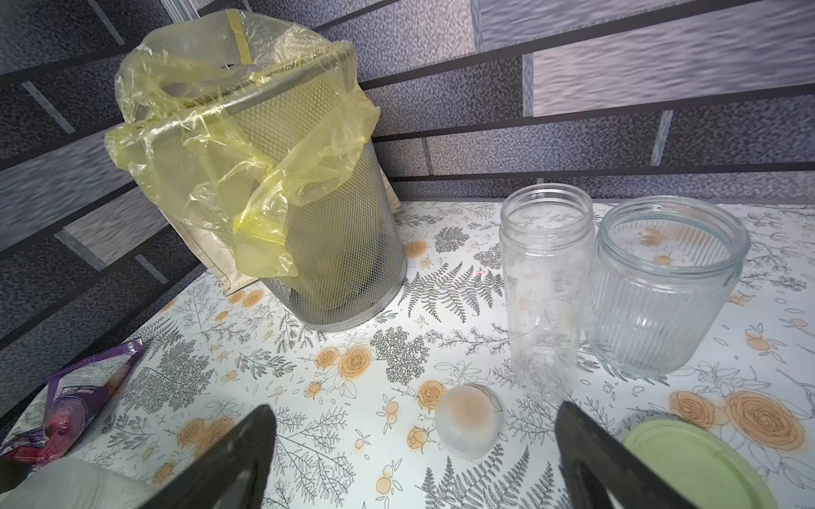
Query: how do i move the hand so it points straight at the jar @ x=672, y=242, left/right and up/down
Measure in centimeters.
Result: right: 18.3; up: 0.6
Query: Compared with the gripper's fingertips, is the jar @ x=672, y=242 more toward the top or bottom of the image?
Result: top
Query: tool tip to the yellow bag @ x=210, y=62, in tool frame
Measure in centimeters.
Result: left: 24.2; up: 13.0; forward: 33.4
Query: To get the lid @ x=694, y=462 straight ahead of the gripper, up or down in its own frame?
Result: down
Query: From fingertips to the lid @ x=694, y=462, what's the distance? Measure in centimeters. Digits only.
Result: 24.3
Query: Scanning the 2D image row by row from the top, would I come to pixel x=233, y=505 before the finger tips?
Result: no
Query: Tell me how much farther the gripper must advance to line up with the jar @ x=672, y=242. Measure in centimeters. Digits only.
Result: 12.3
